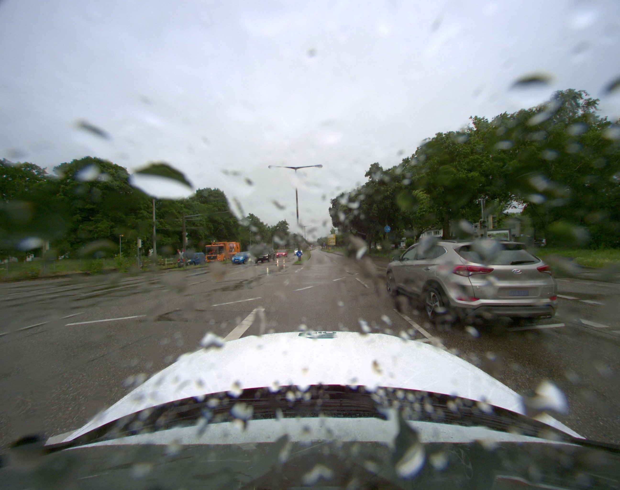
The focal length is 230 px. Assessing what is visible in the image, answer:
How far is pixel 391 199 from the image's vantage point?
27.9 meters

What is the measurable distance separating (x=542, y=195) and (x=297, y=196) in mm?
34627

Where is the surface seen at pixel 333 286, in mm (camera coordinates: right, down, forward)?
(732, 1628, 8940)

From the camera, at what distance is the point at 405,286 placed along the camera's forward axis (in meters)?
5.93

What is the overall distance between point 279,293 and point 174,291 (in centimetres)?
451

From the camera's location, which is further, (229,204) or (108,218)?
(229,204)

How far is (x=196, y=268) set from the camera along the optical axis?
24646mm

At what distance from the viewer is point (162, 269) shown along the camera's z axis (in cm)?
2653

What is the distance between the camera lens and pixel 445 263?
4.16 metres

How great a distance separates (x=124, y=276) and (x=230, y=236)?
5092 centimetres

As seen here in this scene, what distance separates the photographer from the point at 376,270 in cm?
1460

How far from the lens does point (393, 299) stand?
666 cm

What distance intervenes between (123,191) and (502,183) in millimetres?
54773

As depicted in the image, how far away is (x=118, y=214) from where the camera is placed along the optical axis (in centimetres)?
3551

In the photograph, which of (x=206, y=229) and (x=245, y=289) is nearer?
(x=245, y=289)

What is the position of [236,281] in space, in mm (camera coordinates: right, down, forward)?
(-3783, 1834, 11316)

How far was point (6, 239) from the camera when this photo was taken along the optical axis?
78.4 ft

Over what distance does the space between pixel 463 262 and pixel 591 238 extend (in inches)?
1237

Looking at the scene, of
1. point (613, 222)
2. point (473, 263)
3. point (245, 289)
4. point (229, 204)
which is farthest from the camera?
point (229, 204)

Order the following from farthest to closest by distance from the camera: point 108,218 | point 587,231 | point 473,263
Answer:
point 108,218 > point 587,231 > point 473,263

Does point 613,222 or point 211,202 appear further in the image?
point 211,202

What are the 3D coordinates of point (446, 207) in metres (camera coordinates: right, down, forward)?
(15.53, -4.20, 27.28)

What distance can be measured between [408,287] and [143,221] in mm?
51019
